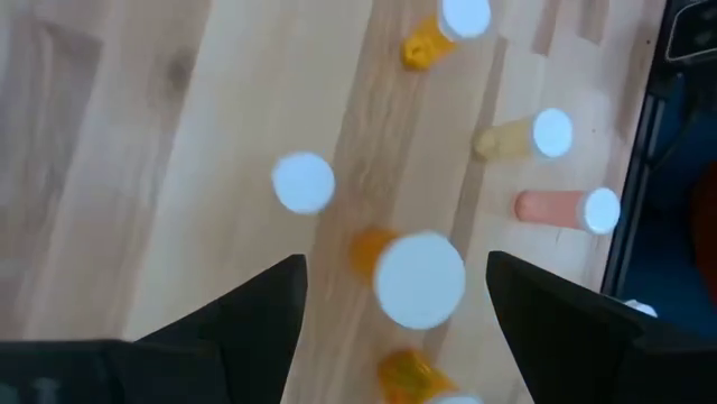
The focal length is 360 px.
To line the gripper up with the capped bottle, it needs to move 0.016m to the right.
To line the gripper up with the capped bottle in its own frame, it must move 0.036m down.
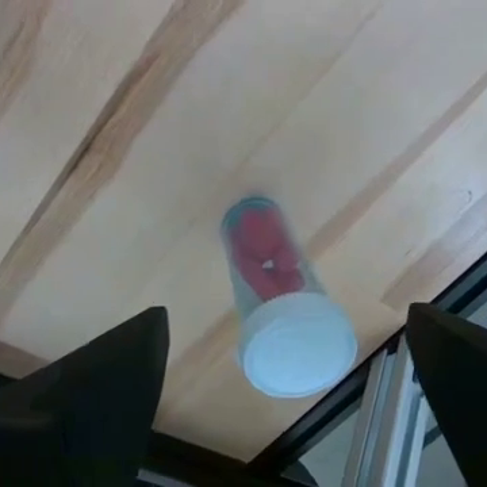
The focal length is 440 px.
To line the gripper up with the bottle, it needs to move 0.003m to the left.
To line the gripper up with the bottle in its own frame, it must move 0.010m up.
